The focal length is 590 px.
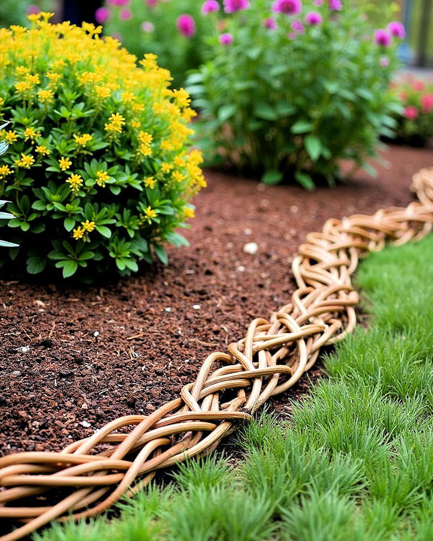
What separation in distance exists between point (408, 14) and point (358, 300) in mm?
17985

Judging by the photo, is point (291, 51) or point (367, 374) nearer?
point (367, 374)

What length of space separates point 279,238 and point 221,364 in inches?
61.6

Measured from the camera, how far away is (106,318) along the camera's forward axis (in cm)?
230

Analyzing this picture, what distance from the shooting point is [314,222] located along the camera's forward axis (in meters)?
3.93

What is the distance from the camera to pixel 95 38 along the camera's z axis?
99.8 inches

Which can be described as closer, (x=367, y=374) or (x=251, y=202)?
(x=367, y=374)

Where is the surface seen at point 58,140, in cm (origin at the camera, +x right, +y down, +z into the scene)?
(-61, -50, 228)

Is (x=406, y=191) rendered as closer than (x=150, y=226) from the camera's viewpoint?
No

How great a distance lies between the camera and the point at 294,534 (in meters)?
1.37

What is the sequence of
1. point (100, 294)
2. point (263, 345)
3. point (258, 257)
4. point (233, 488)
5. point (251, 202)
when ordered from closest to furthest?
point (233, 488), point (263, 345), point (100, 294), point (258, 257), point (251, 202)

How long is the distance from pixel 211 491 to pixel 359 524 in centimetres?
36

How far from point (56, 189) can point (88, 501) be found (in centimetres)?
127

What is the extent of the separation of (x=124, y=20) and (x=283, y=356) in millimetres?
7207

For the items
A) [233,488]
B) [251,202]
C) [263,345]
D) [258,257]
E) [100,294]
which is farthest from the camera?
[251,202]

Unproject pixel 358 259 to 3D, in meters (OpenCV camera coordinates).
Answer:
(0.82, -0.06, 3.38)

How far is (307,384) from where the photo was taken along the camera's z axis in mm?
2178

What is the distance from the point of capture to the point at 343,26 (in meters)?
4.39

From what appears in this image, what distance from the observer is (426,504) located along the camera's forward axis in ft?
4.82

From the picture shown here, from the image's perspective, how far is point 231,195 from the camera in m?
4.36

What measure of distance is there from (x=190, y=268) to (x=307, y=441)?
140 centimetres

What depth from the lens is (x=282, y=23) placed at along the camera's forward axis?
14.1ft

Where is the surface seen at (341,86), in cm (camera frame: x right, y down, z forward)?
(92, -136, 434)
